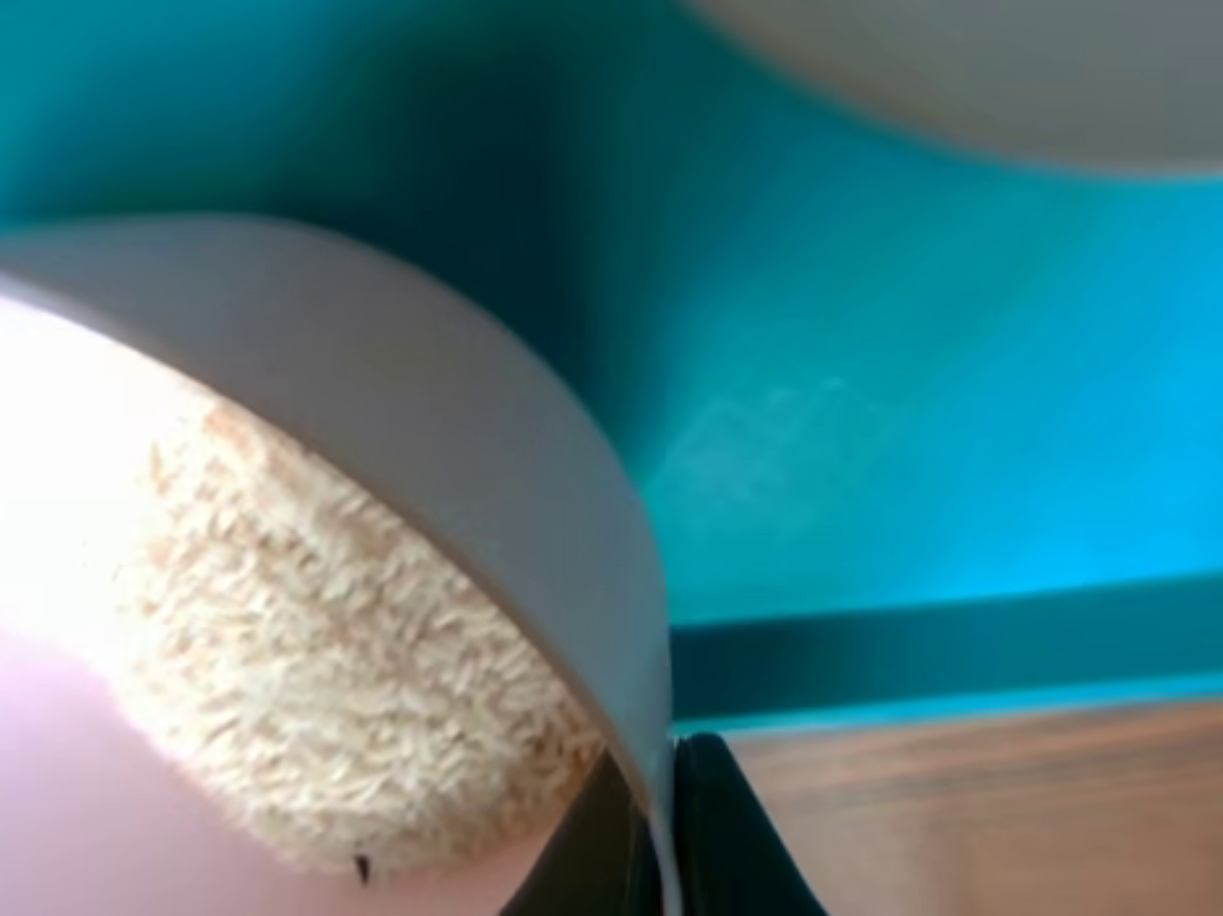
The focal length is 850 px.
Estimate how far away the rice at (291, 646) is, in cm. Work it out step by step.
Physical size ≈ 8.0 cm
Endpoints: (119, 490), (506, 841)
Apparent size = sqrt((506 - 119)^2 + (841 - 490)^2) = 522 px
Distance from the camera = focal length * physical size / apparent size = 850 * 8.0 / 522 = 13.0 cm
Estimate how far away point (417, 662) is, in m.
0.128
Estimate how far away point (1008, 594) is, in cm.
15.8
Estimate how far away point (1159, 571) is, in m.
0.154
